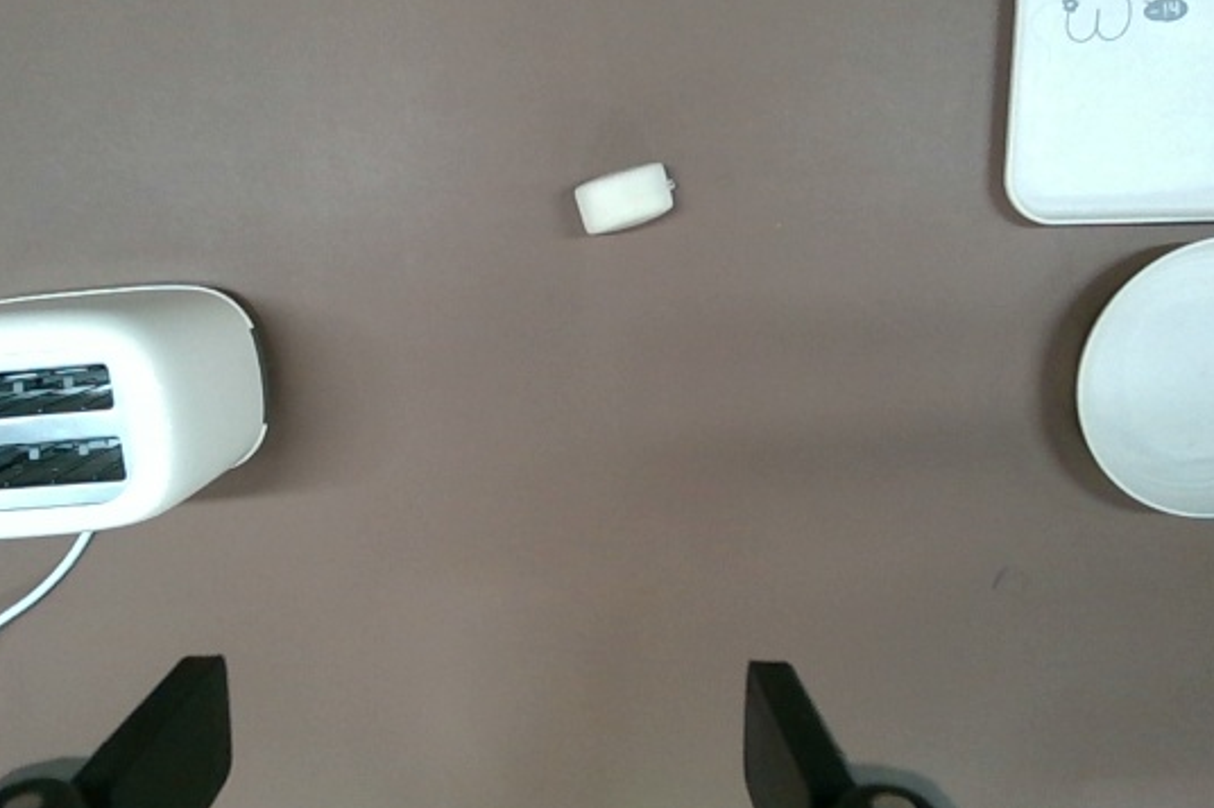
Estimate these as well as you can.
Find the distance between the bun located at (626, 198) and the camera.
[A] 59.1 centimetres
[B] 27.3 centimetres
[A] 59.1 centimetres

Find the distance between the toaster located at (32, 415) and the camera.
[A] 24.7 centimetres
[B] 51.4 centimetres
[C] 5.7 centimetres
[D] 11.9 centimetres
[B] 51.4 centimetres

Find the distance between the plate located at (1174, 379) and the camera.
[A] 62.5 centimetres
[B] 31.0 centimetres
[A] 62.5 centimetres

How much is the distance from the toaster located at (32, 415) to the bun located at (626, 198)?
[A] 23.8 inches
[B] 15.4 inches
[B] 15.4 inches

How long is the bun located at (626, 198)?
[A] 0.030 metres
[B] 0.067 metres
[B] 0.067 metres

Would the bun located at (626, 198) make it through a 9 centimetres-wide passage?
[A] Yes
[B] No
[A] Yes

